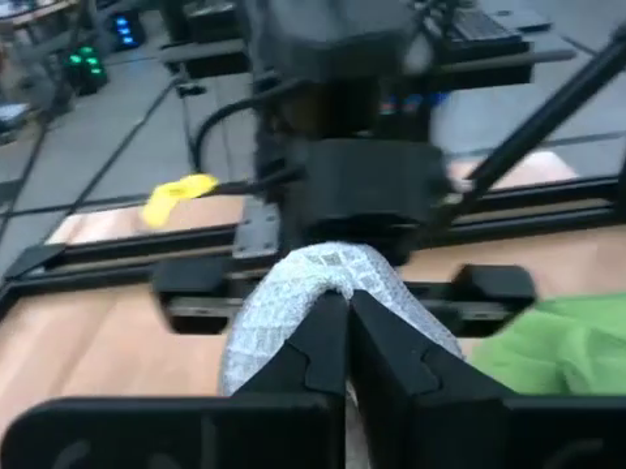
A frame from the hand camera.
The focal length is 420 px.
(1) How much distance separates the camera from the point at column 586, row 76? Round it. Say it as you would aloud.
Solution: Thirty-seven centimetres
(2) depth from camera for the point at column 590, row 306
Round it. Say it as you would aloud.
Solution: Thirty-five centimetres
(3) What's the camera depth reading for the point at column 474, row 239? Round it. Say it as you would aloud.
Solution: Forty-seven centimetres
